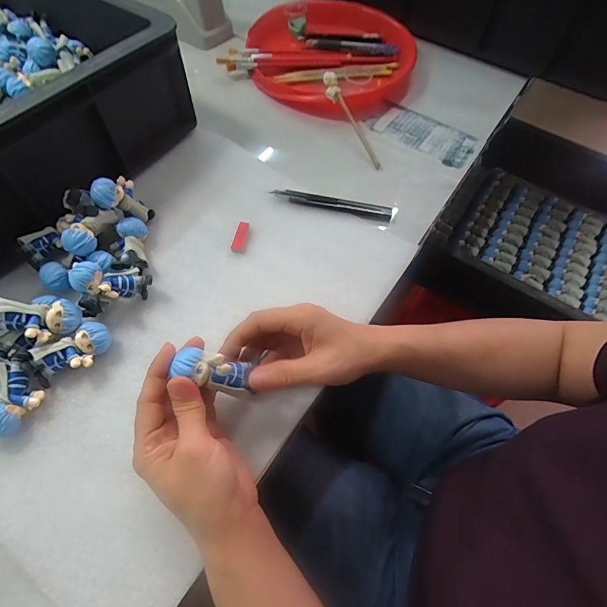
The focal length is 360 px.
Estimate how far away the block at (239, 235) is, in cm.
38.6
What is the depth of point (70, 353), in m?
0.288
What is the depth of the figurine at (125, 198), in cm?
36.5
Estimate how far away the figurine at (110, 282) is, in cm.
32.1
